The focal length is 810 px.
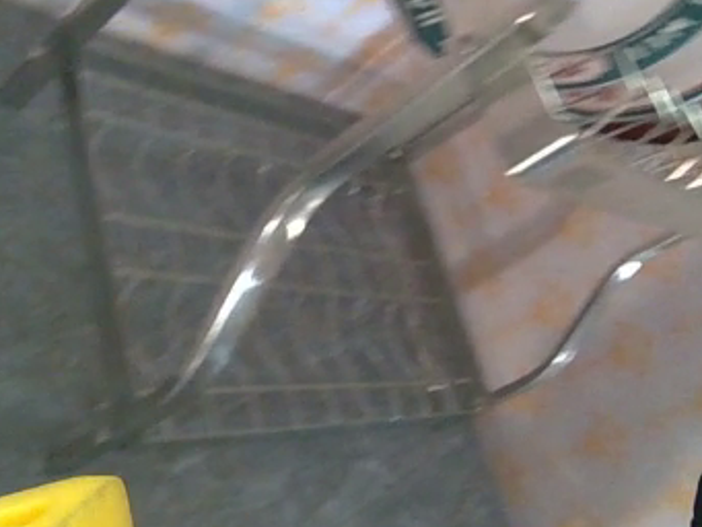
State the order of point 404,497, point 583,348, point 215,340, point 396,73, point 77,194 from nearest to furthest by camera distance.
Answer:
point 215,340 → point 77,194 → point 404,497 → point 583,348 → point 396,73

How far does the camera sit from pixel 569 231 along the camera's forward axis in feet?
2.75

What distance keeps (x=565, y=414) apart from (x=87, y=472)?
1.632 ft

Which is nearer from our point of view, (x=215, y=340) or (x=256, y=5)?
(x=215, y=340)

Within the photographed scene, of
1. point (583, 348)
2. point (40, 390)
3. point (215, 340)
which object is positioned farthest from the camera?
point (583, 348)

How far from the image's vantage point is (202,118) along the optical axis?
661 mm

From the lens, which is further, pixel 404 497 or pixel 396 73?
pixel 396 73

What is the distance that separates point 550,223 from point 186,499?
48.5 centimetres

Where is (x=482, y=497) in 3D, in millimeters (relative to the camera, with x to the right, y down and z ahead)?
(126, 222, 778)

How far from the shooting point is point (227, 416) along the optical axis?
1.844 feet

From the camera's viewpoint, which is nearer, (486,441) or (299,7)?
(299,7)

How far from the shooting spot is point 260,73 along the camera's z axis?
2.658 ft

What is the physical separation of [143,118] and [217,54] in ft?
0.58

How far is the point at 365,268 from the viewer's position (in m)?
0.73

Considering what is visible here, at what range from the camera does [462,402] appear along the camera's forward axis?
74.3 cm

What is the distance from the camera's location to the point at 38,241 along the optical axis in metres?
0.55

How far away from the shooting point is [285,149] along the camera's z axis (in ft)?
2.37

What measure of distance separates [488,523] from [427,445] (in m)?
0.10

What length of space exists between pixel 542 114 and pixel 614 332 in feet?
1.76

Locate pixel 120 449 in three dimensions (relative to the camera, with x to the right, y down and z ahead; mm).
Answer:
(-146, 118, 531)

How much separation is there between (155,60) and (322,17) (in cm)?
18.3

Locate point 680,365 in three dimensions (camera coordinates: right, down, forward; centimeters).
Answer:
(31.2, 9.6, 75.4)

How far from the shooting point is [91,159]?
21.47 inches
